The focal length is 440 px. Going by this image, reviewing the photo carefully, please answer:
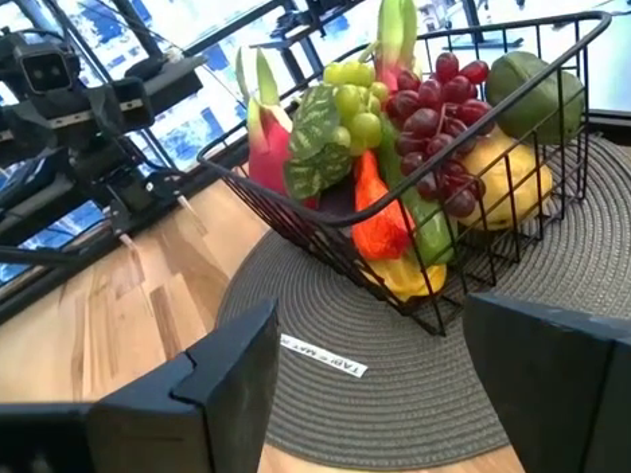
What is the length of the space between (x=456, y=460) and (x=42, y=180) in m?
1.126

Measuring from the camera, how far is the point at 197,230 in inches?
24.39

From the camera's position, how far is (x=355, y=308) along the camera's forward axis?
1.136 feet

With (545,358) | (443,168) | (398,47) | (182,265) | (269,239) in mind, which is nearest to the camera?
(545,358)

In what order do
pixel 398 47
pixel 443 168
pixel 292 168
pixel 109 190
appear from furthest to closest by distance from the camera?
pixel 109 190 > pixel 398 47 > pixel 292 168 > pixel 443 168

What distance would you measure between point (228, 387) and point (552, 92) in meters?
0.275

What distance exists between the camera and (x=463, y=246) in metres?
0.317

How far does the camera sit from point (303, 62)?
284.3 centimetres

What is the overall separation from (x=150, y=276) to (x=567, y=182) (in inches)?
19.10

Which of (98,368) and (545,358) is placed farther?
(98,368)

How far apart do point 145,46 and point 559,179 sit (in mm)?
1267

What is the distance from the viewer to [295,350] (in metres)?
0.341

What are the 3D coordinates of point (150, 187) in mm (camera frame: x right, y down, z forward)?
(-275, -82, 738)

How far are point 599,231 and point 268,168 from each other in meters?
0.259

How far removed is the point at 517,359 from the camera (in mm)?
80

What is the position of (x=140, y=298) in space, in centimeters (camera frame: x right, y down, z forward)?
(-21.0, 7.5, 53.2)

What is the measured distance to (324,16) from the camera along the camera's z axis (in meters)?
2.477

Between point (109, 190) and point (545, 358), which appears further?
point (109, 190)

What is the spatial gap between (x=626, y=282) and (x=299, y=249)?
287 millimetres

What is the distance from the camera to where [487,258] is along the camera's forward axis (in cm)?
31.3

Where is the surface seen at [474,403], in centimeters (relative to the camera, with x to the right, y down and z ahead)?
(9.1, 9.6, 24.4)

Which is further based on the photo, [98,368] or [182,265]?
[182,265]

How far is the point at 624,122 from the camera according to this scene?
340 millimetres
